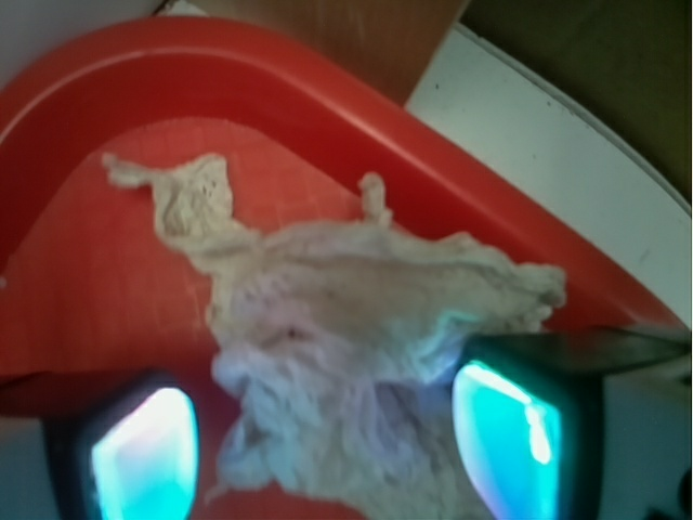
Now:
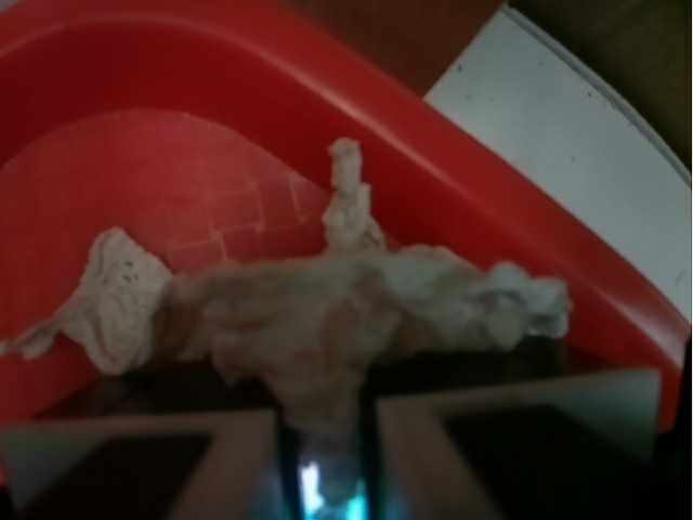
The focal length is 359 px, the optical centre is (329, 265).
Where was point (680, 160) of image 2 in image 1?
[640, 155]
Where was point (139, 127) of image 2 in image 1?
[190, 130]
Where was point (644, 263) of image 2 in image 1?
[607, 243]
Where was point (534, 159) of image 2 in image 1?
[501, 156]
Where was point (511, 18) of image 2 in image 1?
[480, 46]
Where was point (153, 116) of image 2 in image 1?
[201, 123]
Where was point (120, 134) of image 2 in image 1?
[176, 136]
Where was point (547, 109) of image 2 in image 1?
[511, 116]
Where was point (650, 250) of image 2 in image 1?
[612, 232]
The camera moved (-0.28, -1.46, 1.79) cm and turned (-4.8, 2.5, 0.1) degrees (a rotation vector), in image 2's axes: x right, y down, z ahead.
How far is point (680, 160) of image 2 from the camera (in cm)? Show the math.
In image 1: (640, 155)
Lens distortion: too large to triangulate
Depth by eye ≈ 8.6 cm
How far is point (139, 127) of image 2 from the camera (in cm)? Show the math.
In image 1: (190, 130)
Lens distortion: too large to triangulate
Depth by eye ≈ 6.4 cm
